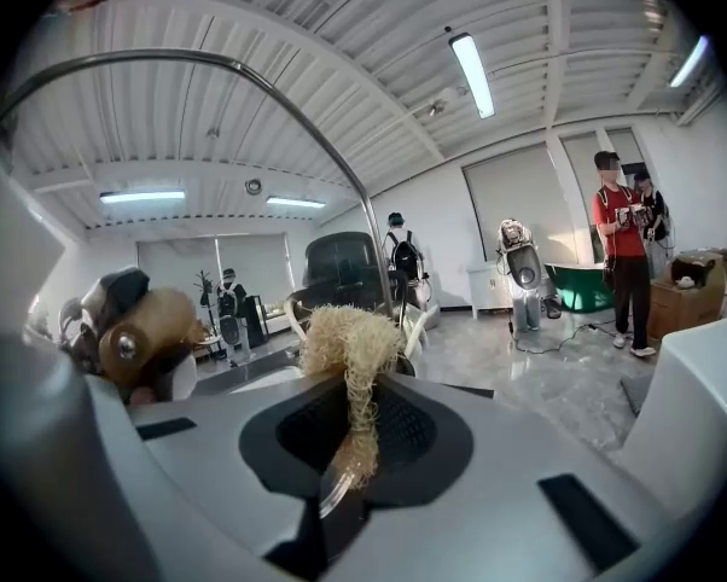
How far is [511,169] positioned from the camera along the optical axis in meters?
2.116

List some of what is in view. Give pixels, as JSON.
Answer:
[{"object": "straw-coloured loofah scrubber", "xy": [343, 341]}]

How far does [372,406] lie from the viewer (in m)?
0.098

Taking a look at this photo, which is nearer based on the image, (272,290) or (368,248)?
(368,248)

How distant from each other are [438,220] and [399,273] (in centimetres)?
285.6

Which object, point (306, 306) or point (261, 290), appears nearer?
point (306, 306)

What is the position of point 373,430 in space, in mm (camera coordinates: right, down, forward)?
(6, 87, 99)

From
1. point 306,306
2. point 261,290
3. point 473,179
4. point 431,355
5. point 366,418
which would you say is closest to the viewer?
point 366,418

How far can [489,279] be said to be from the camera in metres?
2.266

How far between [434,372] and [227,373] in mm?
1590

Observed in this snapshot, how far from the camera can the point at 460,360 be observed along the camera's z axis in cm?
162.3

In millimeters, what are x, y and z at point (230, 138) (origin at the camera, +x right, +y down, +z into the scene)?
(-1571, -1764, 1444)

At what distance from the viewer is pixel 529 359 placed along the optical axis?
1.246m

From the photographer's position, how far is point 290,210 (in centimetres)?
405.6

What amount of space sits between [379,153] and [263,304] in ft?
13.282

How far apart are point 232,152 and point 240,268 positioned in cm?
269.6

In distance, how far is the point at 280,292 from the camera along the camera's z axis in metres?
4.382

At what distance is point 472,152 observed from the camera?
237.6 centimetres
